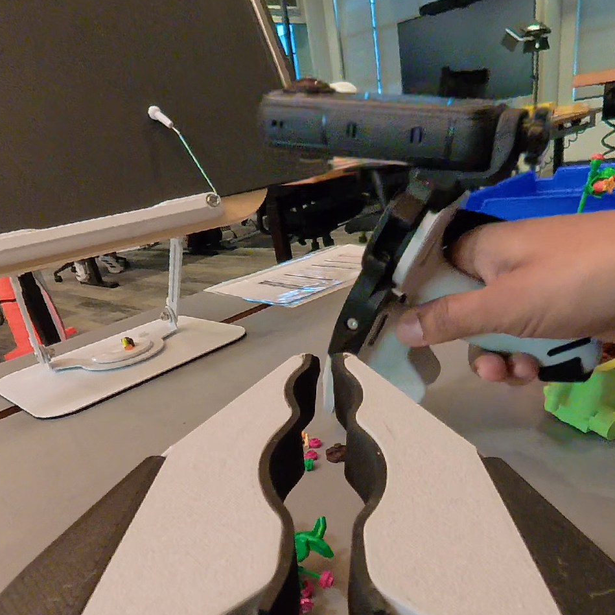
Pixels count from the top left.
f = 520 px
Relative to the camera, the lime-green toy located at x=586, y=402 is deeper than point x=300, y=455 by 7.3in.
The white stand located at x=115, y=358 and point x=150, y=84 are 9.8in apart.
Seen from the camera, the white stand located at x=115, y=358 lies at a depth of 20.9in.
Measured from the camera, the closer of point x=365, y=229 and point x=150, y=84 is point x=150, y=84.
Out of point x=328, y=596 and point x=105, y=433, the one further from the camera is point x=105, y=433.
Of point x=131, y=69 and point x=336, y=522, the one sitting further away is point x=131, y=69.
